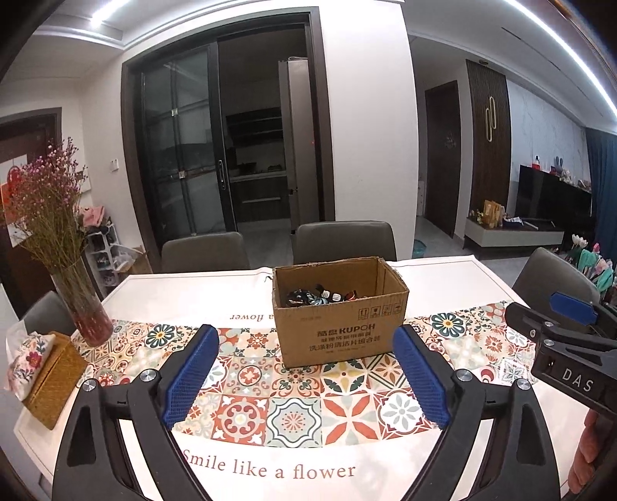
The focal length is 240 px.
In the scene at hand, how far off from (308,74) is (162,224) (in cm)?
164.5

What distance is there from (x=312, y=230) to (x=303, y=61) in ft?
4.474

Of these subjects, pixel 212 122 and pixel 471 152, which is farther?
pixel 471 152

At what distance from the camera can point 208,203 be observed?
1.645 m

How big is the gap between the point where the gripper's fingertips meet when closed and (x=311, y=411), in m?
0.305

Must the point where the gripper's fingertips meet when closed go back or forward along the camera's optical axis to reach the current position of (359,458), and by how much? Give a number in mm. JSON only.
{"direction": "forward", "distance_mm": 125}

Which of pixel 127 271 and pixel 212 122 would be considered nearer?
pixel 212 122

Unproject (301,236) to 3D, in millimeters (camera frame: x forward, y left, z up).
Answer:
(862, 15, 95)

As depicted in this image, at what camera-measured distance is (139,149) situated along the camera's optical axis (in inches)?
54.46

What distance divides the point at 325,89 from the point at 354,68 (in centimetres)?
25.2

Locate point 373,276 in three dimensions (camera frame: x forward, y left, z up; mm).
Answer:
(520, -152, -33)

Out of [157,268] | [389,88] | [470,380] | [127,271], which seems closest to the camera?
[470,380]

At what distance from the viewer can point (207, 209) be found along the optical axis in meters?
1.668

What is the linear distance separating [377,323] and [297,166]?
1.498m

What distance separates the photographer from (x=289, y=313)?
0.367 meters

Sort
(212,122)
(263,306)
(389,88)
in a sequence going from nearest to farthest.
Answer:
1. (263,306)
2. (389,88)
3. (212,122)

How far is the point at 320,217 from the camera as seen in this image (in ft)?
5.600

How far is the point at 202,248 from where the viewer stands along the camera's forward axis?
0.842 m

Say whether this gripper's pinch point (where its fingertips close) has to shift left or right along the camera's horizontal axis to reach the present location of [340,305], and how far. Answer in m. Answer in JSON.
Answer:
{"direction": "right", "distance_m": 0.055}

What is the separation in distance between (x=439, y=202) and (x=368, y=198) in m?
2.164

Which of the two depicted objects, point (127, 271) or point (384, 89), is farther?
point (127, 271)

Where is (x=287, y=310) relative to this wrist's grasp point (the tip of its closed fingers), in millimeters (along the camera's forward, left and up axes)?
(234, 28, -41)

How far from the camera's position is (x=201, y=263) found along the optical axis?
84.6cm

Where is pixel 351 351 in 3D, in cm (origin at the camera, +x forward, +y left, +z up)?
(42.3, -8.8, -17.0)

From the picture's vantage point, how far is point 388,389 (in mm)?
366

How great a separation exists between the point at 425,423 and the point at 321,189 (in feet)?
4.775

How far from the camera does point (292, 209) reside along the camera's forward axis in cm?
183.7
